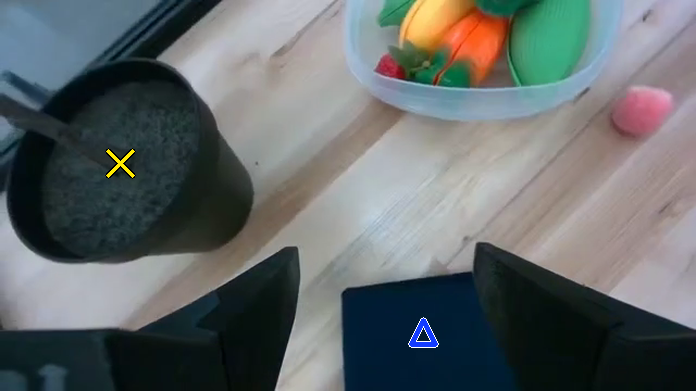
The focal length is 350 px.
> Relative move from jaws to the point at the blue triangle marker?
right by 34 mm; down by 95 mm; forward by 78 mm
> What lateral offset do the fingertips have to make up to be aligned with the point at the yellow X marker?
left by 142 mm
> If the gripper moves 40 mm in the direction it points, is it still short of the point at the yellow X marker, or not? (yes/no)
yes
